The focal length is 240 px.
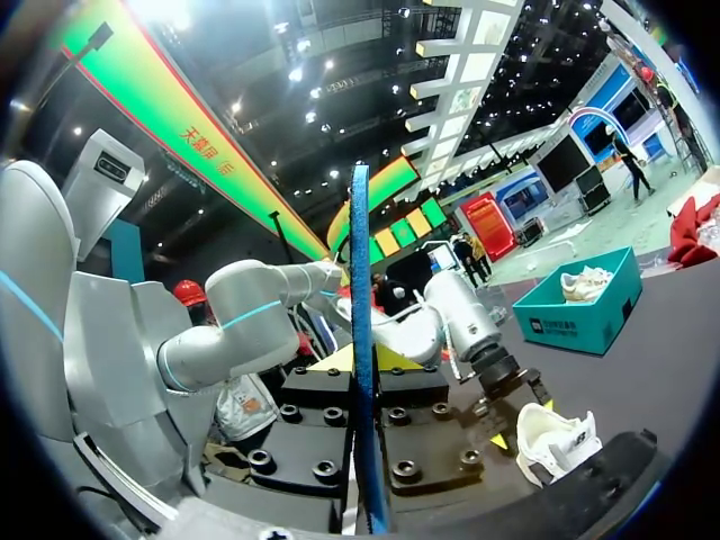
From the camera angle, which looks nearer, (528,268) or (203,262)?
(528,268)

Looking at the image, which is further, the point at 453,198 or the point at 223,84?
the point at 453,198

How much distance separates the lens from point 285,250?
7691mm

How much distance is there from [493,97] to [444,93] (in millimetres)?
2610

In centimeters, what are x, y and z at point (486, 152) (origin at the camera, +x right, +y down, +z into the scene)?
(485.9, -420.7, 779.3)

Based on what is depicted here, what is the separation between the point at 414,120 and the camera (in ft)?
20.535

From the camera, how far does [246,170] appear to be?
518.2cm

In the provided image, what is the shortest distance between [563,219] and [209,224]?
10.479 meters

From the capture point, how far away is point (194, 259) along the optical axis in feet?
21.690

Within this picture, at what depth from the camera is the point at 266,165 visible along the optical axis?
6.049 m

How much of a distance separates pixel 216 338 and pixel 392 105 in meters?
7.253

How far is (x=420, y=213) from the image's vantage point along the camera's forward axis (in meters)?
8.401

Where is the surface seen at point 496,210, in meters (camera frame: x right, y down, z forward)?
(4.593, -1.669, 7.160)

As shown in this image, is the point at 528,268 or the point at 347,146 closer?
the point at 528,268

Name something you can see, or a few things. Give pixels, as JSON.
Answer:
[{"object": "shoe", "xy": [559, 437]}]

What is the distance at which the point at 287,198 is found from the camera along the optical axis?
749.3 centimetres

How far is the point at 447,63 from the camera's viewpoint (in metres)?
4.706

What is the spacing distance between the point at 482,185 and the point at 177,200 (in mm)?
10384
